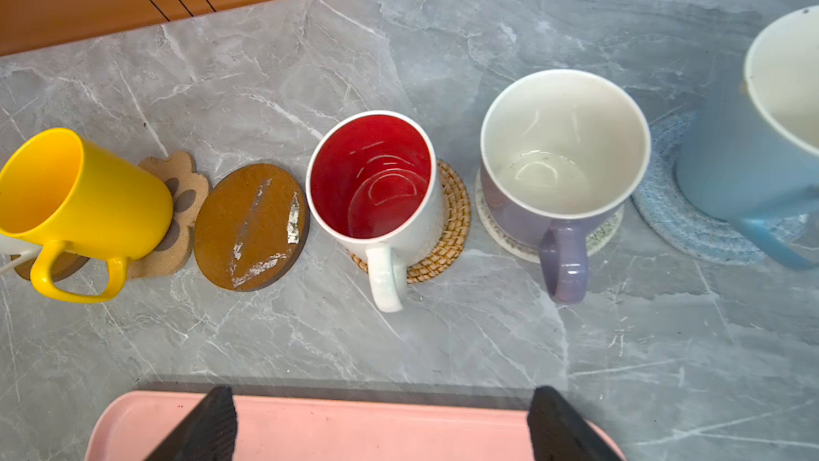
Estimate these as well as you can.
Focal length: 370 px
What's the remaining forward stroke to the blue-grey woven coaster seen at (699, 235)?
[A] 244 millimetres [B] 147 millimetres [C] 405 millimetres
B
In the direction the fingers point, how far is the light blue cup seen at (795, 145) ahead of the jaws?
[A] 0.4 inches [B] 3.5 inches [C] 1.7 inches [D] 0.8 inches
B
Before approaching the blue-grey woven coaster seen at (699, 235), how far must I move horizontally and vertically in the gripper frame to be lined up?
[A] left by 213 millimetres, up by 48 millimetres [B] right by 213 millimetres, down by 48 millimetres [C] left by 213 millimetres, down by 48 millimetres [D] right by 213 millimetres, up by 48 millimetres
B
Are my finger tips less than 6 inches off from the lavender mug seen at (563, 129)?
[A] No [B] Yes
A
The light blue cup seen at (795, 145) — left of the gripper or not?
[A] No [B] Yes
A
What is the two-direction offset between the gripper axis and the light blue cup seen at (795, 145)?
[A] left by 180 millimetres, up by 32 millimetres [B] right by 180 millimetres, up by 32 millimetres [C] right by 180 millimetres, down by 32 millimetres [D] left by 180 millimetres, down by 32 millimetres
B
